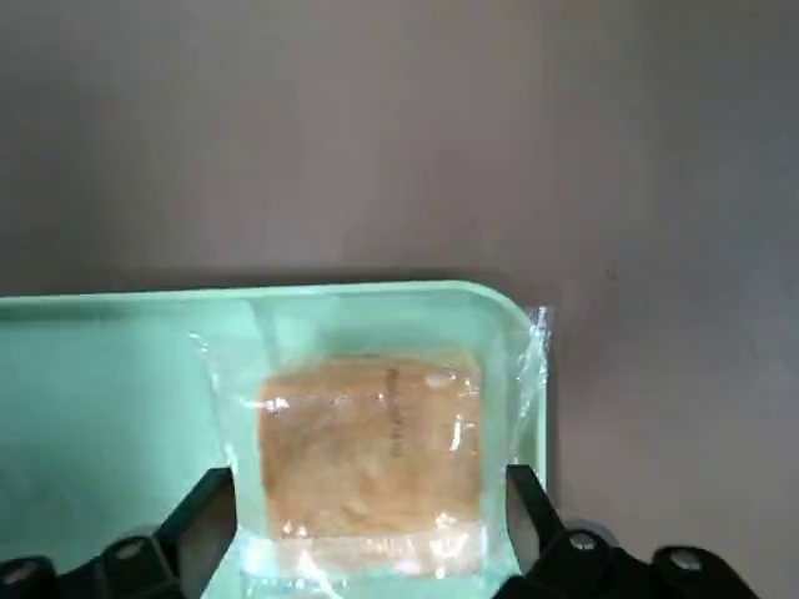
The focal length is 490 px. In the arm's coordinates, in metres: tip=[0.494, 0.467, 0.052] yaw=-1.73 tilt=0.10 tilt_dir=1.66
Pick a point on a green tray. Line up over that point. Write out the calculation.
Green tray: at (109, 431)
Where the gripper would land: (384, 440)
Error right in the image ≈ -0.128 m
Error up in the image ≈ -0.010 m
Image right, in the arm's axes = (cos(yaw), sin(yaw)) = (cos(-1.73), sin(-1.73)) = (-0.159, -0.987)
Image up, in the arm's axes = (-sin(yaw), cos(yaw)) = (0.987, -0.159)
Move = error right * image right + error up * image up = -0.128 * (-0.159, -0.987) + (-0.010) * (0.987, -0.159) = (0.010, 0.128) m
New position = tip + move = (0.494, 0.467) + (0.010, 0.128) = (0.504, 0.595) m
Length of the move = sqrt(0.010^2 + 0.128^2) = 0.128 m
Lined up already (within 0.02 m)? 0.128 >= 0.02, so no
